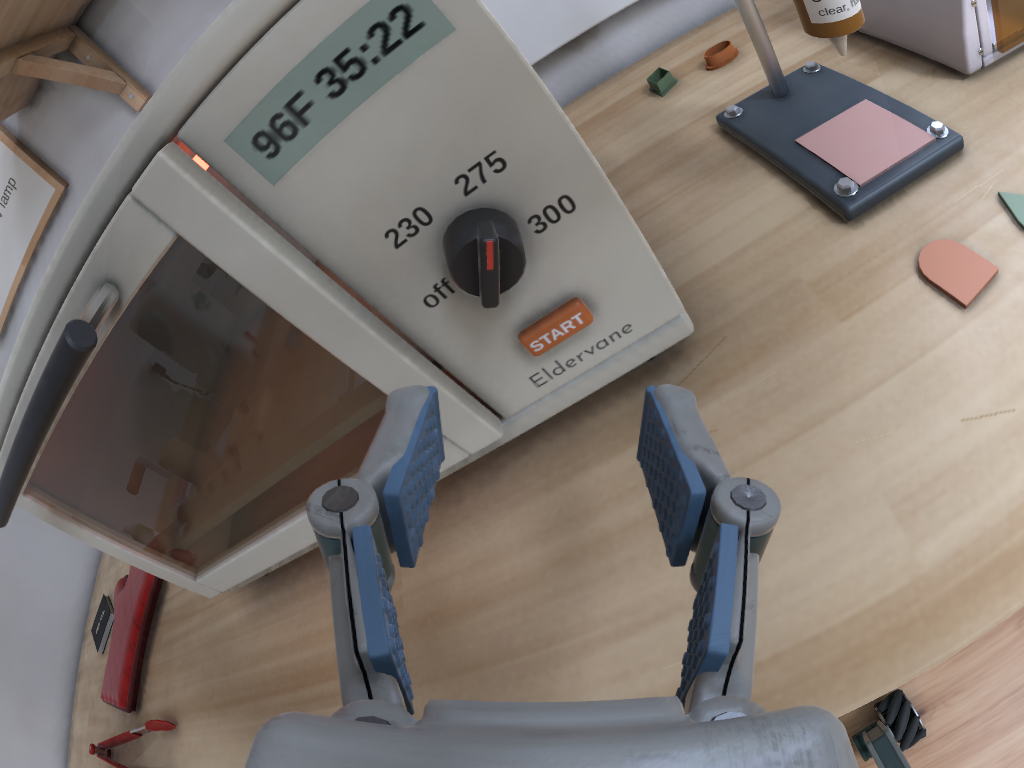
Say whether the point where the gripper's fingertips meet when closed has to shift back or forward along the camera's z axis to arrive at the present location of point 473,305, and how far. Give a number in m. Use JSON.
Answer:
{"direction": "forward", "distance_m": 0.088}

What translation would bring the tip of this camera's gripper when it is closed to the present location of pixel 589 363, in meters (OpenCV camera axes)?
(0.031, -0.027, 0.124)

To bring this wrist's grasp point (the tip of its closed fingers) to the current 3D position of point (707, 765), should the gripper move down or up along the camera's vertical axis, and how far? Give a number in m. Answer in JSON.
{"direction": "down", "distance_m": 0.023}

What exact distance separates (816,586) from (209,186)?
27.5cm

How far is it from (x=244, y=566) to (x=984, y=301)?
47.8cm

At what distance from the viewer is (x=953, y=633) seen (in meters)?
0.13

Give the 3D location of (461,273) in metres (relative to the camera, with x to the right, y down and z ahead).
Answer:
(-0.018, -0.040, 0.188)

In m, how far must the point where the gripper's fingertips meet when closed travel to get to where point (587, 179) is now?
0.11

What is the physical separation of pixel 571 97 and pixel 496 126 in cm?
46.4

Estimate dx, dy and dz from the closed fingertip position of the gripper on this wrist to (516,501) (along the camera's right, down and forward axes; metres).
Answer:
(-0.005, 0.050, 0.157)

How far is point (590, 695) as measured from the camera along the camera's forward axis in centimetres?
20.5

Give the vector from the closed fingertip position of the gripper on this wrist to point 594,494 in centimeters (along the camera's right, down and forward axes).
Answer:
(3.5, 4.0, 13.0)

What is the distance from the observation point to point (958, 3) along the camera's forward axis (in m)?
0.20

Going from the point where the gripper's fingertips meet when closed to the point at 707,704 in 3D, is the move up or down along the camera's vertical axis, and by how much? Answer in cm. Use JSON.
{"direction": "down", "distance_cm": 2.8}

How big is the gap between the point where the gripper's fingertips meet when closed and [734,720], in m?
0.09

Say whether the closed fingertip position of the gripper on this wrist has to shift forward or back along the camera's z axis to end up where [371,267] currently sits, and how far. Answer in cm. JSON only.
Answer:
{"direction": "forward", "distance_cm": 6.6}

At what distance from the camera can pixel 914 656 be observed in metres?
0.14

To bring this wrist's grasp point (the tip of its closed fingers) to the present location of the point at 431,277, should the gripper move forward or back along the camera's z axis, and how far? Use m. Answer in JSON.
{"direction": "forward", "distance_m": 0.075}

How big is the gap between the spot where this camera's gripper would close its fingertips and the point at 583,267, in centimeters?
10.9

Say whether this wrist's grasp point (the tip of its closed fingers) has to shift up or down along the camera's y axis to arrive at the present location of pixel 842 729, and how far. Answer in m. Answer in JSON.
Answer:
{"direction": "down", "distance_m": 0.023}
